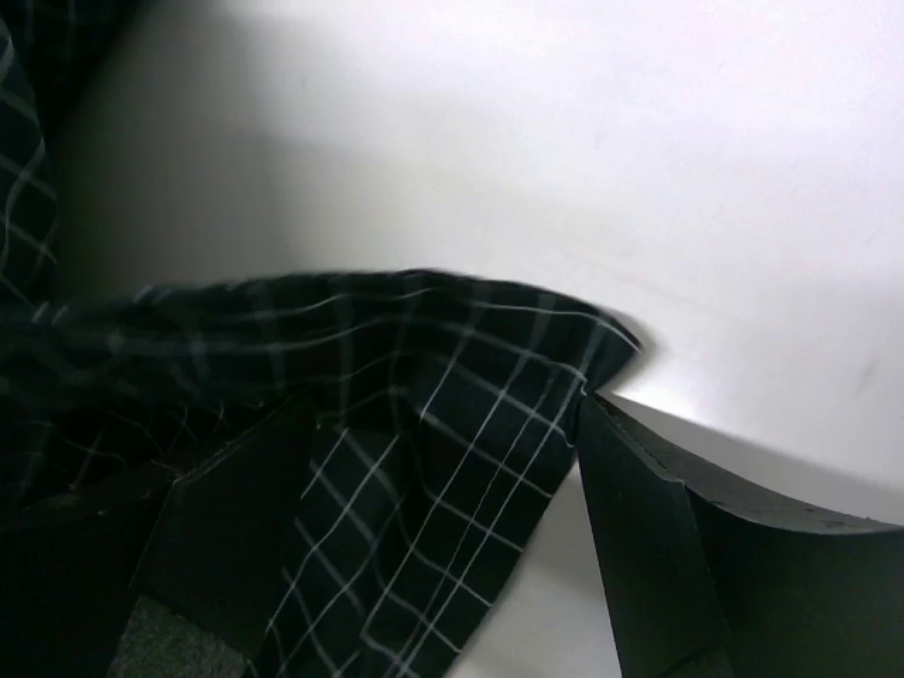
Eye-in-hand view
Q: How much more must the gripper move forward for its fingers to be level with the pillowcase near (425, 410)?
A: Still 1.3 cm.
